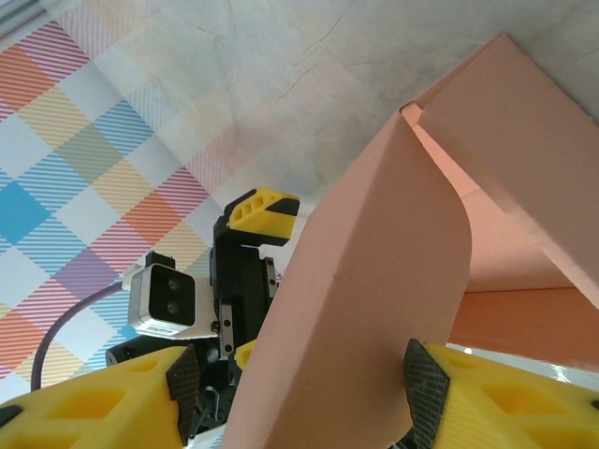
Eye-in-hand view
Of the two, point (534, 193) and point (299, 172), the one nearest the camera is point (534, 193).
The direct distance between point (369, 289) and point (405, 406) works out to 0.033 m.
Comparing point (369, 289) and point (304, 81), the more distant object is point (304, 81).
The depth at point (228, 26) is 0.221 m.
The depth at point (19, 359) is 0.708 m.
